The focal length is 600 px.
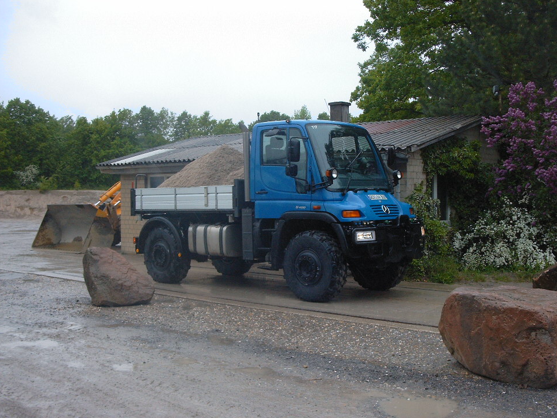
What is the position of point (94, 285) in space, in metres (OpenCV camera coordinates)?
(-2.95, 1.23, 9.64)

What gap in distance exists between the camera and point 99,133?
60.3m

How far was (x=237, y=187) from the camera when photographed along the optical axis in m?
11.1

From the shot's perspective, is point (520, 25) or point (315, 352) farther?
point (520, 25)

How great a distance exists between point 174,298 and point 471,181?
27.2ft

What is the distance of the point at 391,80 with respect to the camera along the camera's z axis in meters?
25.3

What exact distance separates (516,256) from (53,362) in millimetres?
10196

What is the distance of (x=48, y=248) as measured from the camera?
20689 mm

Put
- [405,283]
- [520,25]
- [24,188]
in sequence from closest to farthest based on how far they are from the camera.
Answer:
[405,283]
[520,25]
[24,188]

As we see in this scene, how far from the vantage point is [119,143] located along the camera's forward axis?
198ft

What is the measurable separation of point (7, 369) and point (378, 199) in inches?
242

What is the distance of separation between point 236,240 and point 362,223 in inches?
111

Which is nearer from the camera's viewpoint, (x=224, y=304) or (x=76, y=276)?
(x=224, y=304)

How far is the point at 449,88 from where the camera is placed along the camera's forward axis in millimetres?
18873

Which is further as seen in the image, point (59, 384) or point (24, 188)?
point (24, 188)

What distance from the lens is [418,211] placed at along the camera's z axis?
12870 mm

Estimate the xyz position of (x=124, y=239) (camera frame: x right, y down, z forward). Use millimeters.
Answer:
(-5093, 992, 19833)

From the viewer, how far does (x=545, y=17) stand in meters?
15.8

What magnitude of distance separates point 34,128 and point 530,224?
55580mm

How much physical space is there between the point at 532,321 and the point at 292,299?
5456 millimetres

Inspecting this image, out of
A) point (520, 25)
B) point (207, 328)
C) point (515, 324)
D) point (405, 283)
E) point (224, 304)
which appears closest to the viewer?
point (515, 324)

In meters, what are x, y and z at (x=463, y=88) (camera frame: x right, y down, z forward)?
(5.61, -3.66, 18.25)

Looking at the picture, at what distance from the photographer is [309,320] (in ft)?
28.0
